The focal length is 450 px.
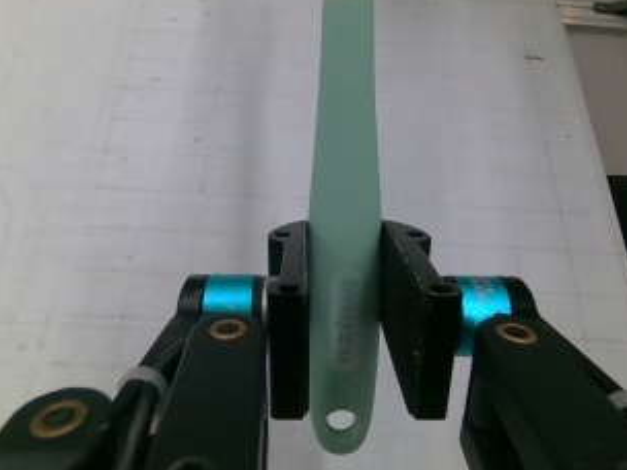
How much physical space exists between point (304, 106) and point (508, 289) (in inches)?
6.56

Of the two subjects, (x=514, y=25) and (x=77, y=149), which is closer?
(x=77, y=149)

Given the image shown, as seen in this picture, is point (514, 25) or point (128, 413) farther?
point (514, 25)

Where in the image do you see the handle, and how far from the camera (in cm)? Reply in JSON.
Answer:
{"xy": [345, 248], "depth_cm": 11.1}

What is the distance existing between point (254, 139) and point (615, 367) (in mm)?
184

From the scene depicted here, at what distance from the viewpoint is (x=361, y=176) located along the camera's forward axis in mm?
121

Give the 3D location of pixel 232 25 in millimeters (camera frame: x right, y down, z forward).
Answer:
(-45, -115, 246)

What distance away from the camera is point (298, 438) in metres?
0.165

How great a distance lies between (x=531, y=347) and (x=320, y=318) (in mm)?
48

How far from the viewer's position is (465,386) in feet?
0.584

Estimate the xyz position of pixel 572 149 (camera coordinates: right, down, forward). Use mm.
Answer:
(128, -42, 225)

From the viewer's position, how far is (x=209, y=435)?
0.166ft

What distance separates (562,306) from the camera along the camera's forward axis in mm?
192

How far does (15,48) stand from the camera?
0.231 metres

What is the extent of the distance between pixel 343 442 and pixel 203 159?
145 millimetres

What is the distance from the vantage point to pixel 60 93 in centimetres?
22.1

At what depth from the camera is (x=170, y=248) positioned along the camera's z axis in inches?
7.55

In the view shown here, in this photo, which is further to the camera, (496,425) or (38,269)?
(38,269)
